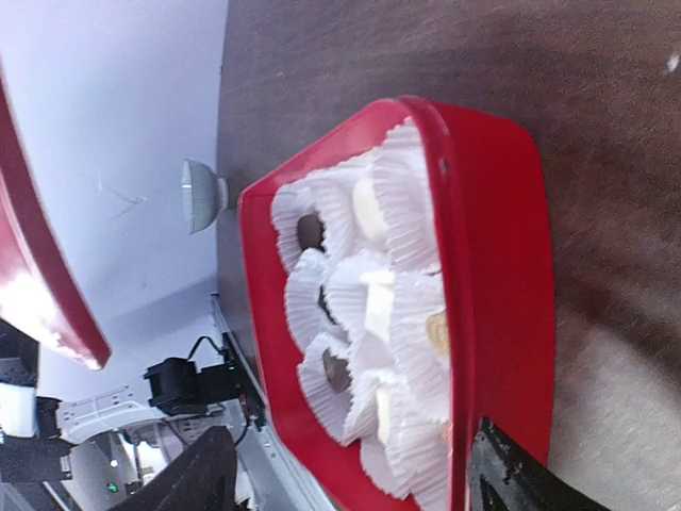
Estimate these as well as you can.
Q1. How far ahead of the fingertips, along the approach axis, is the red tray seen at (481, 157) in centimeters? Reply in plain English.
A1. 4 cm in the pointing direction.

Q2. To center the red tray seen at (481, 157) on the gripper's axis, what sideways and vertical motion is required in centimeters? Reply in plain English.
A2. Shift it 4 cm right and 7 cm up.

